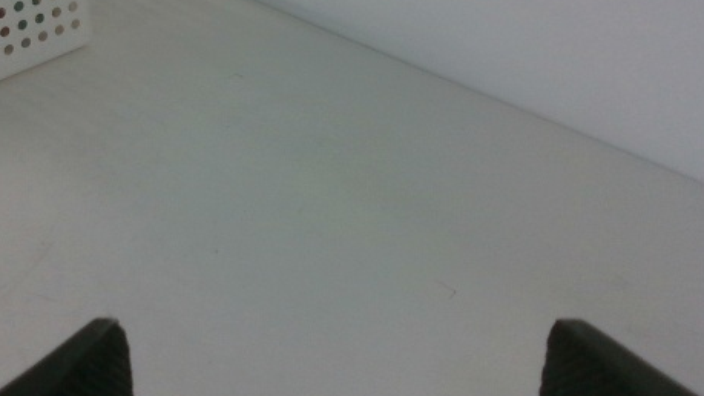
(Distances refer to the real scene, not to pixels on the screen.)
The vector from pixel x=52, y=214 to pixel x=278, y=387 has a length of 20.2cm.
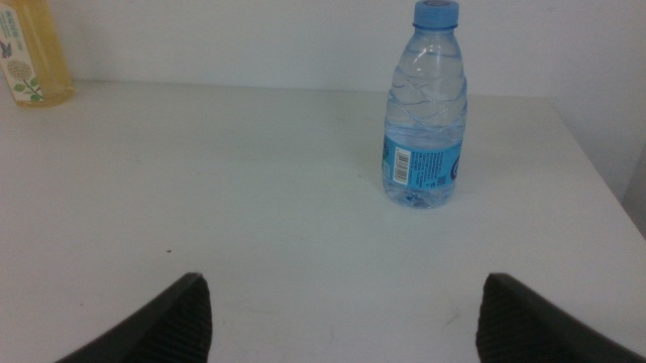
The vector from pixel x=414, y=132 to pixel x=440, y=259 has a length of 9.7cm.
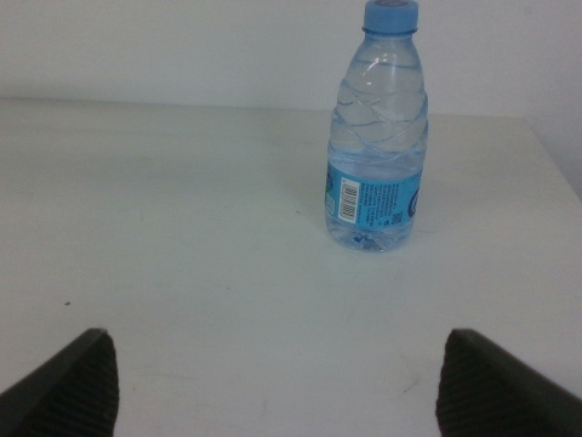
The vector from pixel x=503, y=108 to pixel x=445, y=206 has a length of 22.7cm.
